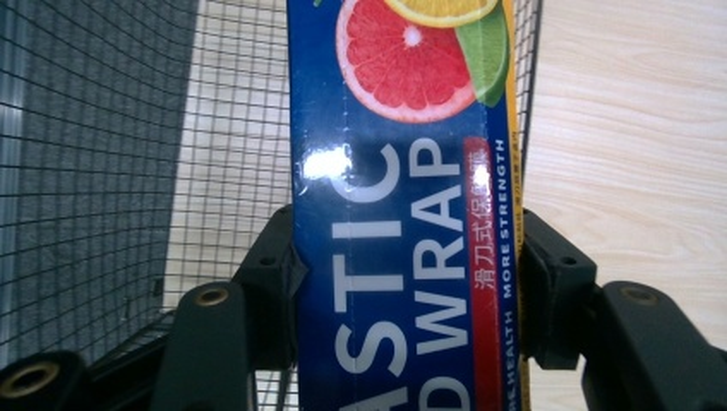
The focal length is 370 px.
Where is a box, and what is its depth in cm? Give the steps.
Pixel: (407, 209)
Opposite edges: (293, 207), (518, 201)
Apparent size = √((518 - 293)² + (207 - 201)²) = 225 px
Actual size ≈ 4.7 cm
Distance from the camera = focal length · actual size / apparent size = 370 · 4.7 / 225 = 7.7 cm
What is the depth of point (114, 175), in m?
0.840
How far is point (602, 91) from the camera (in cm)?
35.7
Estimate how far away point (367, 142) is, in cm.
7.9
